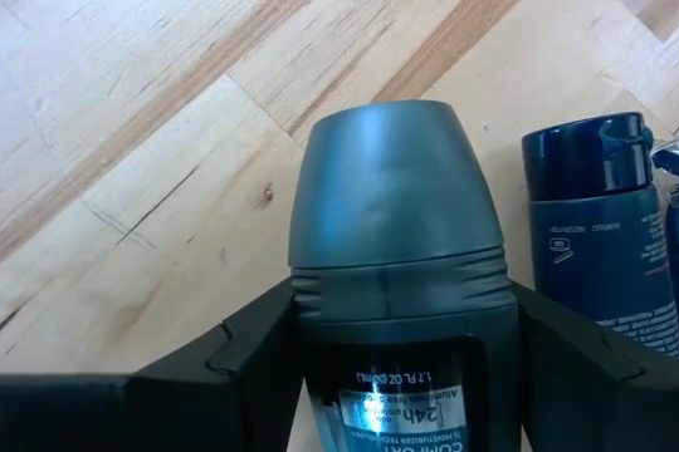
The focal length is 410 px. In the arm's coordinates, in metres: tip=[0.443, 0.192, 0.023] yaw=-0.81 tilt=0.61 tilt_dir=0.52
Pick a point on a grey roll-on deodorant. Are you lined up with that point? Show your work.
Grey roll-on deodorant: pixel (392, 214)
Spot straight below the gripper: (400, 300)
Error right in the image ≈ -0.011 m
Error up in the image ≈ 0.013 m
Image right, in the arm's axes = (cos(yaw), sin(yaw)) = (cos(-0.81), sin(-0.81)) = (0.689, -0.724)
Image up, in the arm's axes = (-sin(yaw), cos(yaw)) = (0.724, 0.689)
Move = error right * image right + error up * image up = -0.011 * (0.689, -0.724) + 0.013 * (0.724, 0.689) = (0.002, 0.017) m
Target = tip + move = (0.443, 0.192) + (0.002, 0.017) = (0.445, 0.209) m
Distance to move = sqrt(0.002^2 + 0.017^2) = 0.017 m
Lined up (within 0.02 m)? 0.017 < 0.02, so yes
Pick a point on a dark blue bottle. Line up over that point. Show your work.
Dark blue bottle: pixel (592, 214)
Spot straight below the gripper: (400, 300)
Error right in the image ≈ 0.038 m
Error up in the image ≈ 0.016 m
Image right, in the arm's axes = (cos(yaw), sin(yaw)) = (cos(-0.81), sin(-0.81)) = (0.689, -0.724)
Image up, in the arm's axes = (-sin(yaw), cos(yaw)) = (0.724, 0.689)
Move = error right * image right + error up * image up = 0.038 * (0.689, -0.724) + 0.016 * (0.724, 0.689) = (0.038, -0.016) m
Target = tip + move = (0.443, 0.192) + (0.038, -0.016) = (0.481, 0.176) m
Distance to move = sqrt(0.038^2 + (-0.016)^2) = 0.041 m
Lined up before moving (within 0.02 m)? 0.041 >= 0.02, so no
